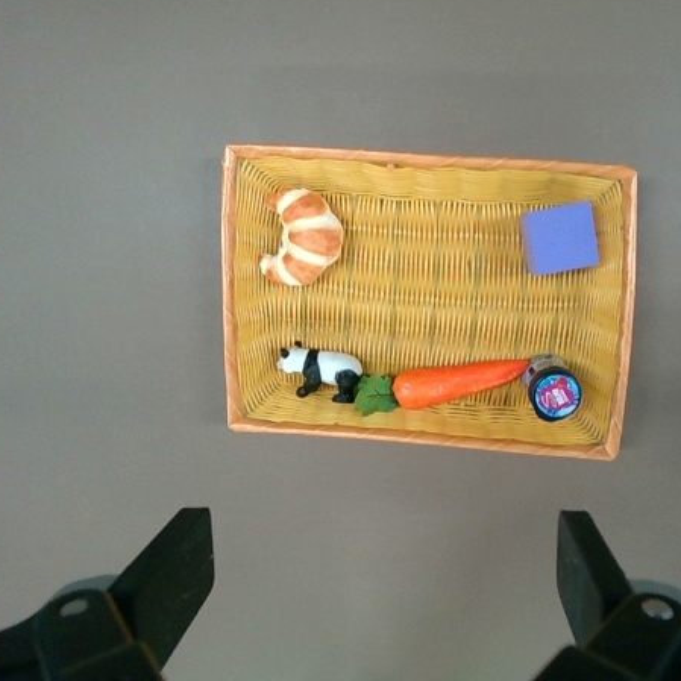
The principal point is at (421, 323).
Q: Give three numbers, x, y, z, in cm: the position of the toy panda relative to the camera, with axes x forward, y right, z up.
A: (61.6, -10.6, -4.5)
